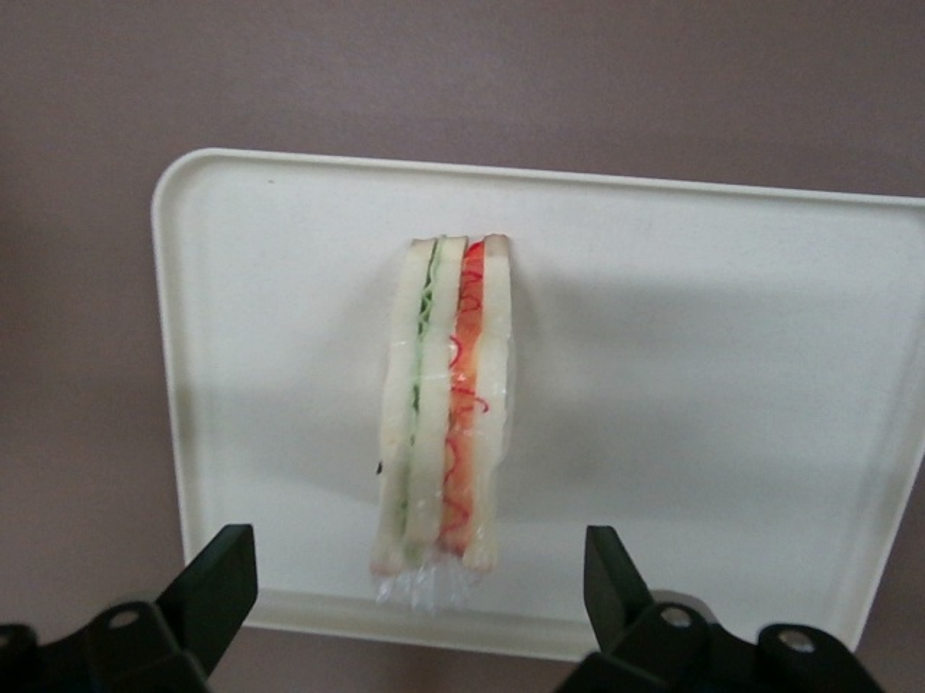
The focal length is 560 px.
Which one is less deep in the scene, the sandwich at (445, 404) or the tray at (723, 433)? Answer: the sandwich
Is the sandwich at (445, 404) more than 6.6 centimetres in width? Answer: no
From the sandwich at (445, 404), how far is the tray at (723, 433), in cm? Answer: roughly 16 centimetres
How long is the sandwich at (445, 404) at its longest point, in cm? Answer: roughly 14 centimetres
